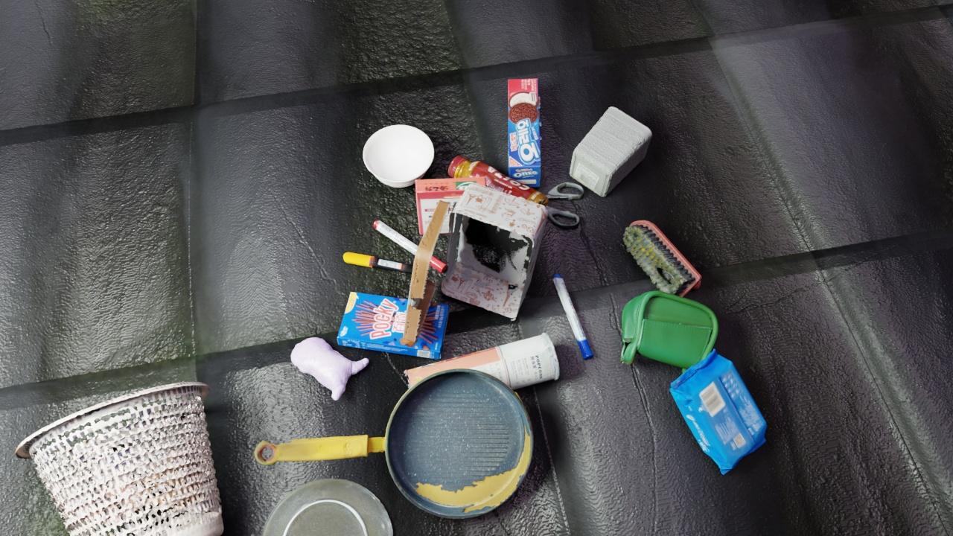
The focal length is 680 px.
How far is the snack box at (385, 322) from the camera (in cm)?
104.1
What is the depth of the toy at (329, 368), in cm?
101.2
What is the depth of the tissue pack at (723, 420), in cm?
96.1
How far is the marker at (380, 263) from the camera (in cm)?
110.3
